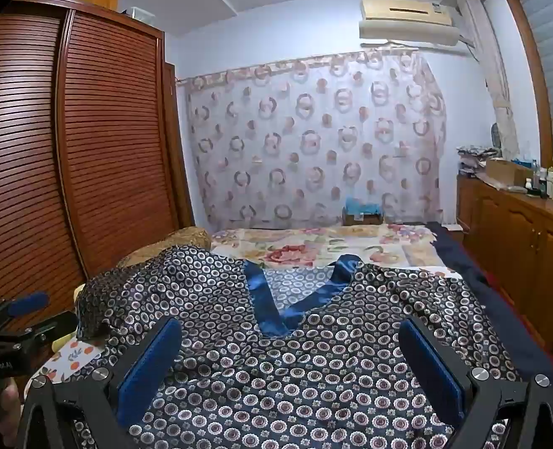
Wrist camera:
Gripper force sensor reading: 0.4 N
Q: How far from the camera would you say the bed near <326, 245> is?
A: About 1.227 m.
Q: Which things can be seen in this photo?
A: There is a bed with patterned covers, a curtain, slatted wooden doors, an air conditioner, a wooden cabinet with items on top, and parts of a gripper with blue pads.
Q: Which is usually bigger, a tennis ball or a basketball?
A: A basketball is bigger than a tennis ball.
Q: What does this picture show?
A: It shows a bedroom viewed from behind a gripper, with a bed under a dark circle-patterned cloth, wooden furniture on both sides and a curtain at the back.
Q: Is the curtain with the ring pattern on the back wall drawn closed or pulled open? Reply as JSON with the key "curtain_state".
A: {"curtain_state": "closed"}
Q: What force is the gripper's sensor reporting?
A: 0.4 N
